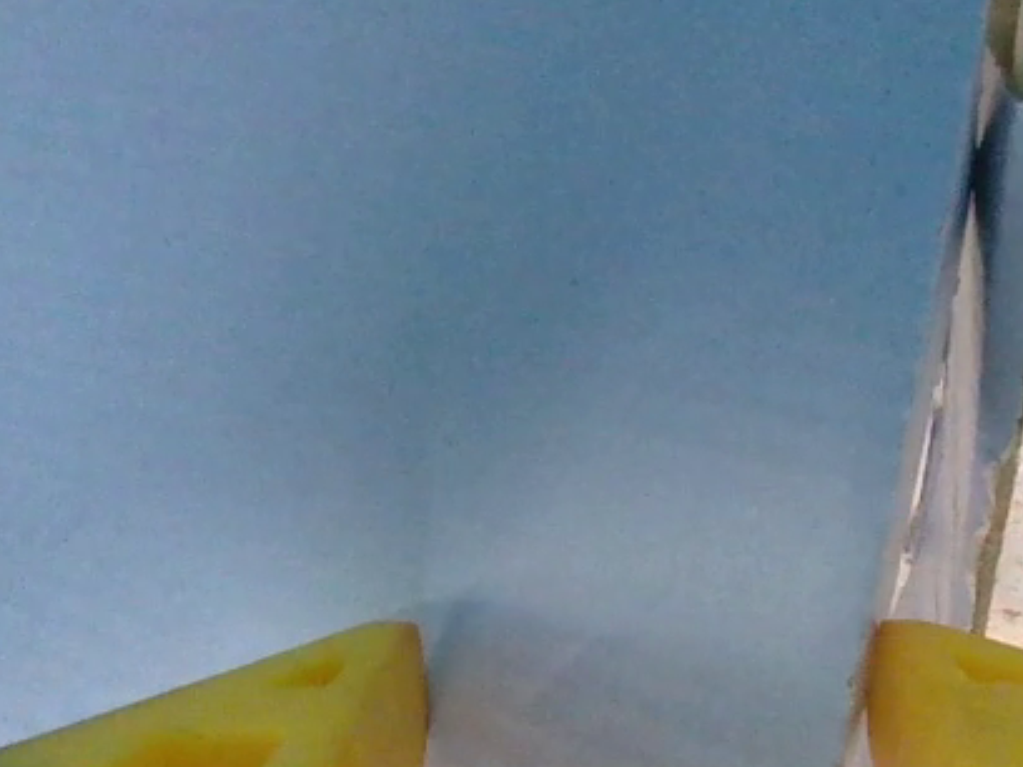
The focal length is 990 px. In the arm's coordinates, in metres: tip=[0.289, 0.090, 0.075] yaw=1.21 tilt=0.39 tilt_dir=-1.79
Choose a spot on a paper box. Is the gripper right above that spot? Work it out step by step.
Paper box: at (525, 297)
Spot straight below the gripper: (647, 672)
Gap right in the image ≈ -0.019 m
Gap up in the image ≈ 0.029 m
Image right, in the arm's axes = (cos(yaw), sin(yaw)) = (cos(1.21), sin(1.21)) = (0.353, 0.936)
Image up, in the arm's axes = (-sin(yaw), cos(yaw)) = (-0.936, 0.353)
Move = gap right × image right + gap up × image up = -0.019 × (0.353, 0.936) + 0.029 × (-0.936, 0.353) = (-0.034, -0.008) m
Goal = tip + move = (0.289, 0.090) + (-0.034, -0.008) = (0.255, 0.082) m
Distance to move = √((-0.034)² + (-0.008)²) = 0.035 m
Lined up (within 0.02 m)? 0.035 ≥ 0.02, so no
